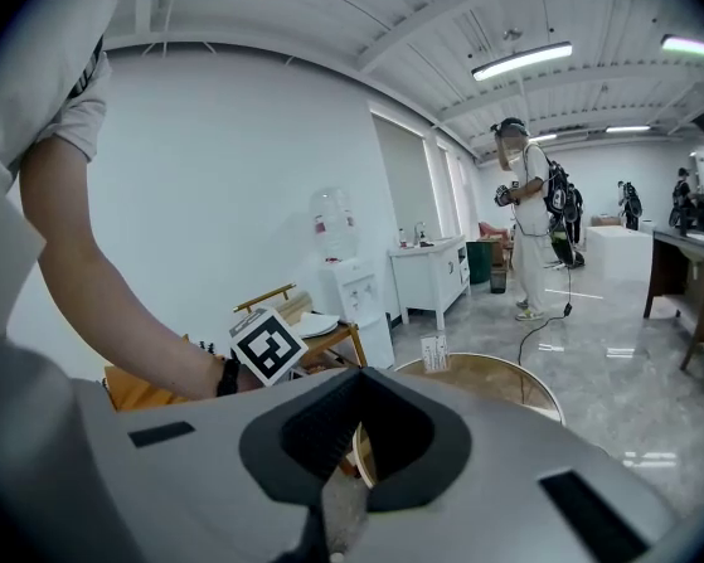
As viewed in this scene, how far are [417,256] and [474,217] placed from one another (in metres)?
3.59

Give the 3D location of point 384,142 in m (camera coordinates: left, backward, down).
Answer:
(-0.426, -2.185, -1.857)

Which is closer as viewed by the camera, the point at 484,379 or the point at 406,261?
the point at 484,379

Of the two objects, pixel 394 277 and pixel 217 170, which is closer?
pixel 217 170

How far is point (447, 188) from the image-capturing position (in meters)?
3.31

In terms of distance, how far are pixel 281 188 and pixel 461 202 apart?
4013 millimetres

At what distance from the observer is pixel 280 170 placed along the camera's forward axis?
121.2 centimetres

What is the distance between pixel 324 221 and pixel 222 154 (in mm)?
819

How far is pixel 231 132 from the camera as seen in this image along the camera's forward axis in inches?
37.84

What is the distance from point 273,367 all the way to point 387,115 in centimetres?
314.7

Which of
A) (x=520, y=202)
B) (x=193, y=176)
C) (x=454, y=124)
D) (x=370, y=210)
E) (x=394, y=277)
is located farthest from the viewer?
(x=454, y=124)

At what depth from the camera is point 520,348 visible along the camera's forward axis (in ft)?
3.63

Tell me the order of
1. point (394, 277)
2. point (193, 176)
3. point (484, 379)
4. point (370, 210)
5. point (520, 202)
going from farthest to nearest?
point (394, 277) > point (370, 210) > point (520, 202) > point (193, 176) > point (484, 379)

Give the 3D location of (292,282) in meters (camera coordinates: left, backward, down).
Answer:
(0.414, -1.303, 0.010)

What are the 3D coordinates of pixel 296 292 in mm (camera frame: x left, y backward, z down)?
(391, -1320, 81)

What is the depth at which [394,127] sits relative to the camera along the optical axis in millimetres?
2353

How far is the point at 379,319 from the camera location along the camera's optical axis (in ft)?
4.22

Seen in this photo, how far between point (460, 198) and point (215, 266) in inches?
178.16

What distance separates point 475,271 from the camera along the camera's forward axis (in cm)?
255.3

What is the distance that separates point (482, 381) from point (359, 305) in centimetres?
80.6

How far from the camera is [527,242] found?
1.17 metres

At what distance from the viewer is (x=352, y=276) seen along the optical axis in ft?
3.83

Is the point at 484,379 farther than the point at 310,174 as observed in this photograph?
No
